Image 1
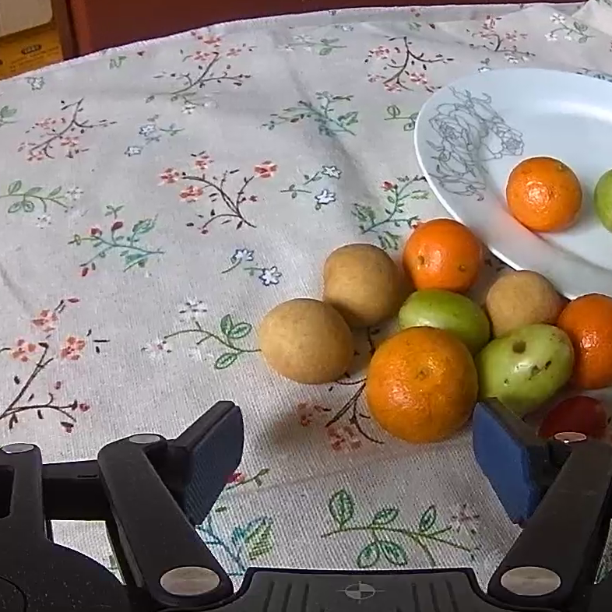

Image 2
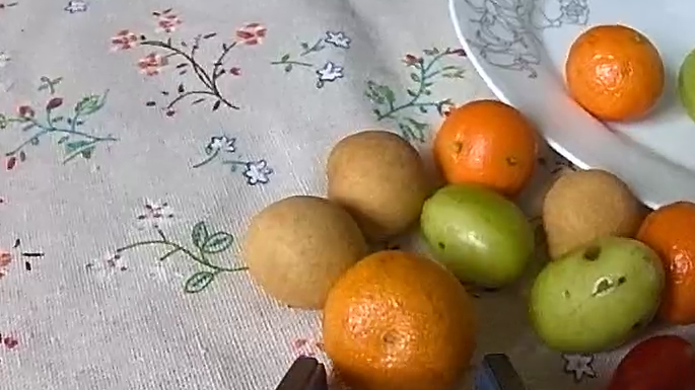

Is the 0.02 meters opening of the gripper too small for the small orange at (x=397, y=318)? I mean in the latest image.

yep

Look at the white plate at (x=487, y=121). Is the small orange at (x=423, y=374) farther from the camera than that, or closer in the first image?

closer

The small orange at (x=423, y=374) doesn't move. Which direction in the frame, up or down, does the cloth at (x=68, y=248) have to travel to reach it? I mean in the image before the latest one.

down

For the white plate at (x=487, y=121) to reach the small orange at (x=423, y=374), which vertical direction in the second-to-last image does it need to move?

down

